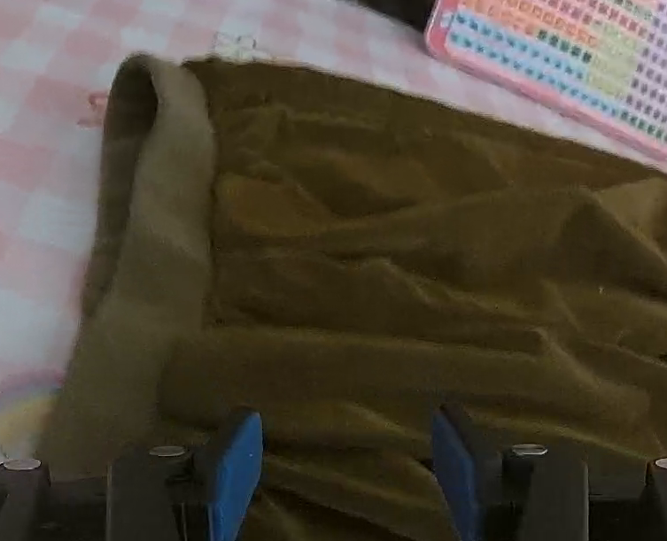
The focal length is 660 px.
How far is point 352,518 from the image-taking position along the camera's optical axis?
0.177 metres

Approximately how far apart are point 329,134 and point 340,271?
89 mm

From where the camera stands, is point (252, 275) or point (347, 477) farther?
point (252, 275)

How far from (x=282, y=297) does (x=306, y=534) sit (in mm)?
84

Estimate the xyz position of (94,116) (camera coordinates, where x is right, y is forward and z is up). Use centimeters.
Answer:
(-11.1, 28.6, 7.1)

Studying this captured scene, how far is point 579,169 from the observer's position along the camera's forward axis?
1.321ft

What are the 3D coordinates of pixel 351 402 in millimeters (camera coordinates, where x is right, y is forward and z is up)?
(5, 202, -41)

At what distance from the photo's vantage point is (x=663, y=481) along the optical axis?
8.5 centimetres

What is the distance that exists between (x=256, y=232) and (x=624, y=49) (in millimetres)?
450

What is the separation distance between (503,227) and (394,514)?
15.8 cm

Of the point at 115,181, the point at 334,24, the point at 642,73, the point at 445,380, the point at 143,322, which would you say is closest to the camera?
the point at 143,322

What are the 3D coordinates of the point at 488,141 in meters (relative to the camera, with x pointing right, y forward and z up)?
(0.094, 0.391, 0.079)

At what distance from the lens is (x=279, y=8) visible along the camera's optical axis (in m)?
0.451

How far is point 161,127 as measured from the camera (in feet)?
0.791

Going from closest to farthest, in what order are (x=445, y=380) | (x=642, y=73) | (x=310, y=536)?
(x=310, y=536)
(x=445, y=380)
(x=642, y=73)

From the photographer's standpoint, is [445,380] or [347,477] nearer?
[347,477]

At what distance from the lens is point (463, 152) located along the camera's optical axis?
36.4 cm

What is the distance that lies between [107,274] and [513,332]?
15.6cm

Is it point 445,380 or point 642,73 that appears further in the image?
point 642,73

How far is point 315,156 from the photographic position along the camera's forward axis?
28.5 cm

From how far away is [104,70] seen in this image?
31.4 centimetres

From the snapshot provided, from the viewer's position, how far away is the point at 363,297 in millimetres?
238

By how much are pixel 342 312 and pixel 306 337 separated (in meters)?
0.025
